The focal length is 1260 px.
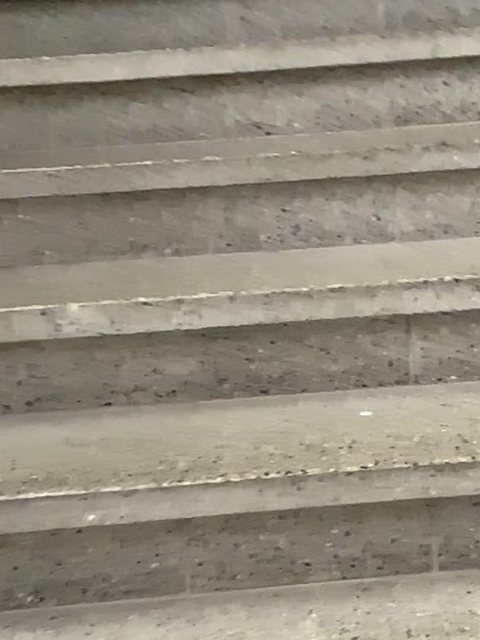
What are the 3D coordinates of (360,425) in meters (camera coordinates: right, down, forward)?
(0.16, 0.14, 1.61)

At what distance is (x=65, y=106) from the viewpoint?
7.74 feet

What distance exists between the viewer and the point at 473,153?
2.03m

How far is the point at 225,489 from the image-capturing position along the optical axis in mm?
1489

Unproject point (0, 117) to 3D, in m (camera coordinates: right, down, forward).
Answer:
(-0.43, -0.37, 2.38)

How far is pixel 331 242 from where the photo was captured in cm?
194

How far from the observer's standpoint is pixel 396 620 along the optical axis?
4.64 ft

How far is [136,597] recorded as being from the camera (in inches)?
60.4

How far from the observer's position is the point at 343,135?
2.10 meters

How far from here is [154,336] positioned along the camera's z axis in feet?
5.83

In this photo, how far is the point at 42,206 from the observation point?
215cm
